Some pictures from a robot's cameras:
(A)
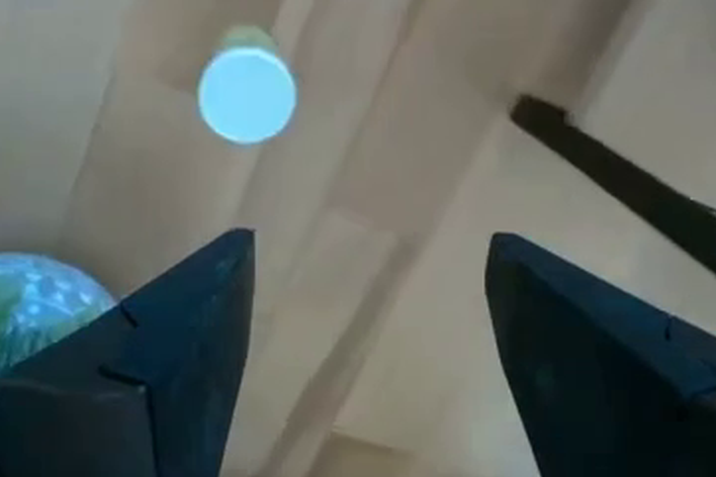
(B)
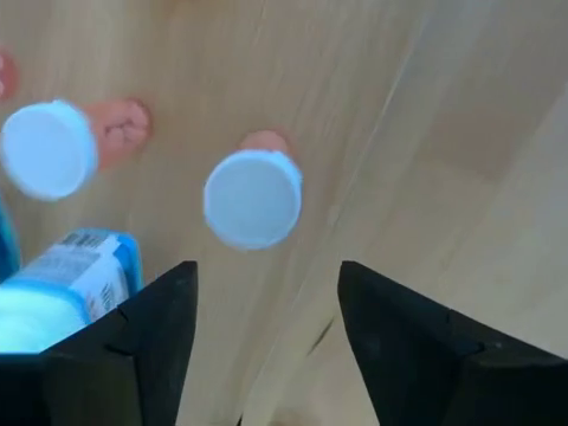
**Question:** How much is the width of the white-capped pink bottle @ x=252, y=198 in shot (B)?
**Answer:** 30mm

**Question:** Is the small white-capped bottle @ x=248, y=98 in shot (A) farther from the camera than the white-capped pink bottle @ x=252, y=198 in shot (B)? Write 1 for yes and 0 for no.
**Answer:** 1

